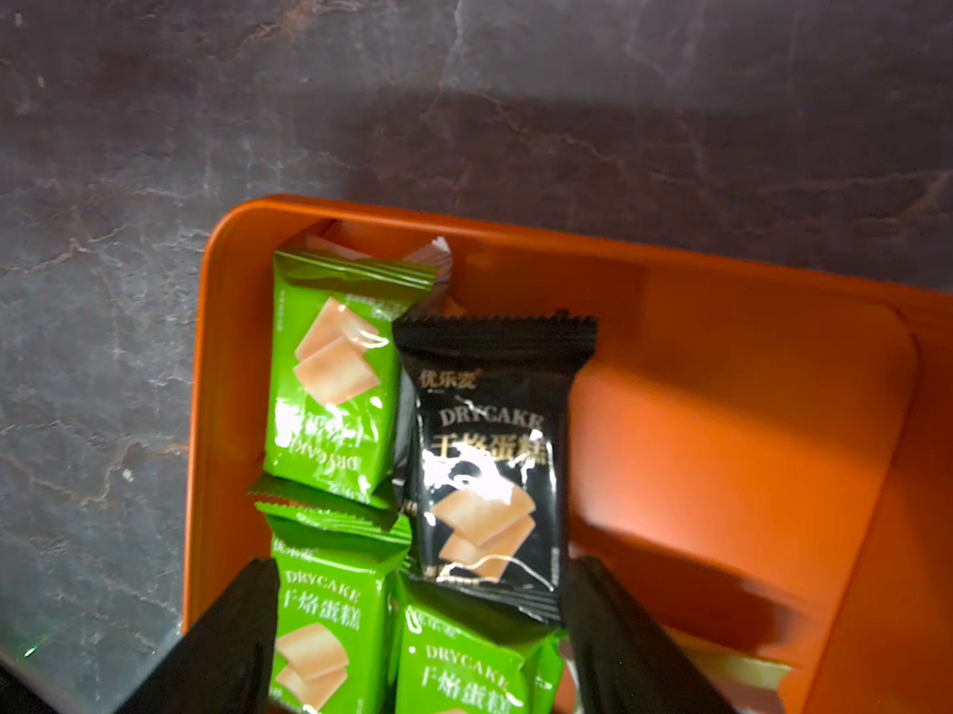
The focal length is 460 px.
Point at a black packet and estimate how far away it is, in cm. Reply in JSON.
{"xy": [481, 475], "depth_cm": 13.0}
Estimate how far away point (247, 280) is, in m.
0.143
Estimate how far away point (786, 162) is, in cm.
12.6
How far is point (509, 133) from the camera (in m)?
0.150
